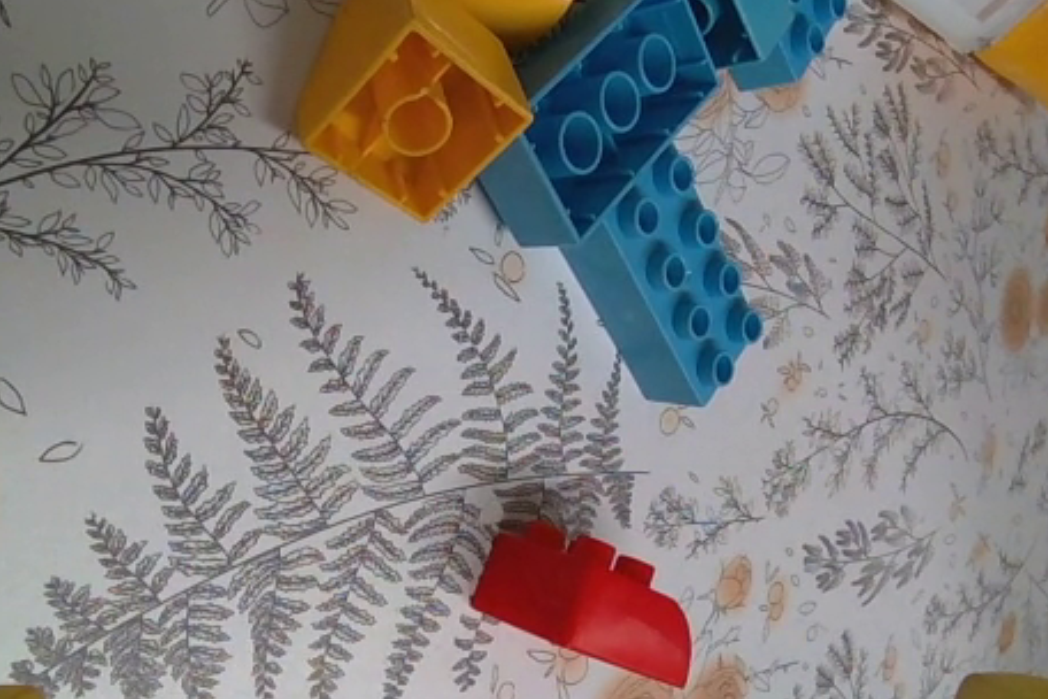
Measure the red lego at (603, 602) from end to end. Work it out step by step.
Real size ≈ 5.3 cm
Endpoints: (487, 556), (692, 638)
Size in the image = √((692 - 487)² + (638 - 556)²) = 221 px
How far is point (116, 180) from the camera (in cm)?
15.1
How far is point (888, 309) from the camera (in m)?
0.332
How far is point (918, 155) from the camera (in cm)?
33.7
